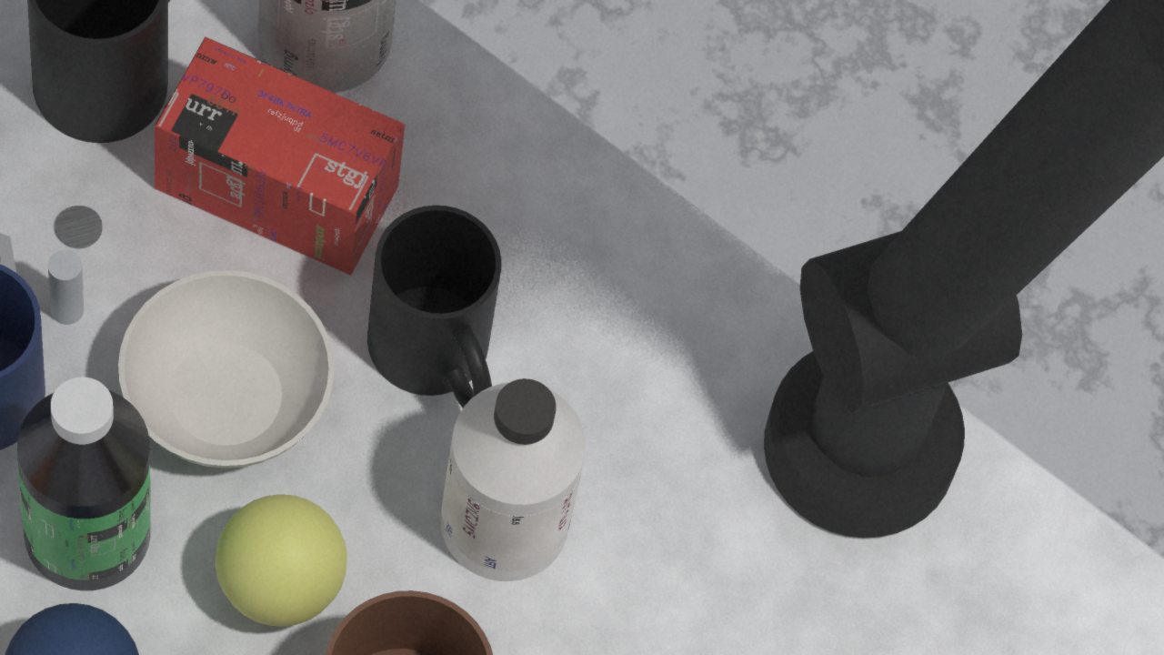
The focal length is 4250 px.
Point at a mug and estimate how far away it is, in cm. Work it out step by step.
Position in the image: (434, 302)
Opposite edges: (371, 300), (494, 310)
Size in the image = sqrt((494 - 371)**2 + (310 - 300)**2) = 123 px
True size ~ 6.4 cm
Distance = focal length * true size / size in the image = 4250 * 6.4 / 123 = 221.1 cm
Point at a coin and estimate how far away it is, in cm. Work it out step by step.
Position in the image: (78, 226)
Opposite edges: (55, 226), (102, 226)
Size in the image = 102 - 55 = 47 px
True size ~ 2.5 cm
Distance = focal length * true size / size in the image = 4250 * 2.5 / 47 = 226.1 cm
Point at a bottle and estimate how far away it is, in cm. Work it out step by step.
Position in the image: (85, 486)
Opposite edges: (20, 485), (149, 483)
Size in the image = sqrt((149 - 20)**2 + (485 - 483)**2) = 129 px
True size ~ 6.4 cm
Distance = focal length * true size / size in the image = 4250 * 6.4 / 129 = 210.9 cm
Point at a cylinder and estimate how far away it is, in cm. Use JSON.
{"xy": [65, 287], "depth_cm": 221.1}
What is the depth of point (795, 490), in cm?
222.1
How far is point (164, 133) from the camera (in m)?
2.23
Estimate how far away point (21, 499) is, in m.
2.14
